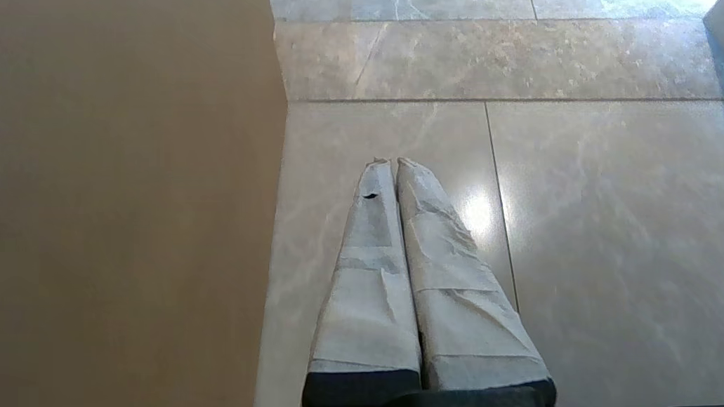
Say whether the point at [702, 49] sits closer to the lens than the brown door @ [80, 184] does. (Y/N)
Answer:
N
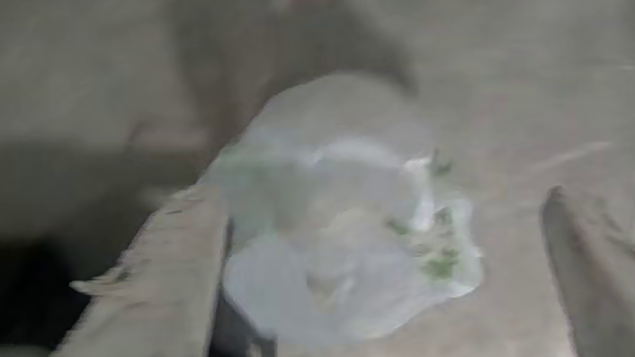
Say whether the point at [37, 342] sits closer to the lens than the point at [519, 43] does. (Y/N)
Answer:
Y
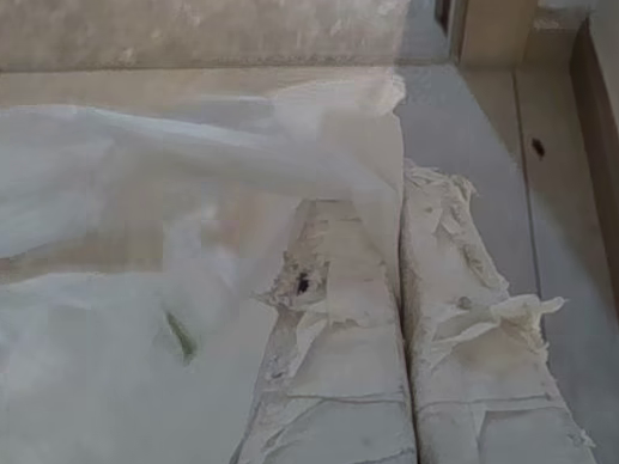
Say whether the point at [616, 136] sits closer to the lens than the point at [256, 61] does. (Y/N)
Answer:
Y
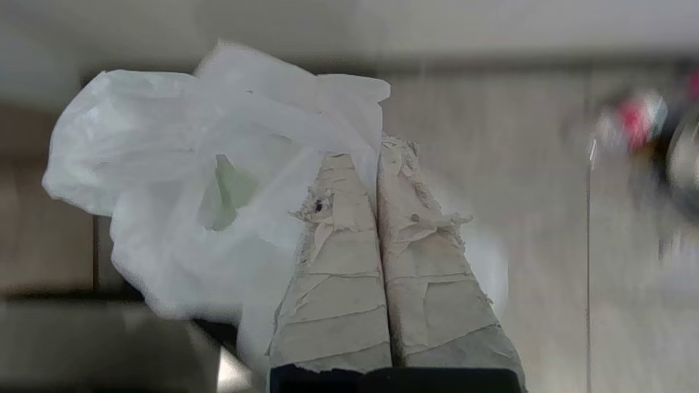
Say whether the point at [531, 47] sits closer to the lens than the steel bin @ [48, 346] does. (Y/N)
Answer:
N
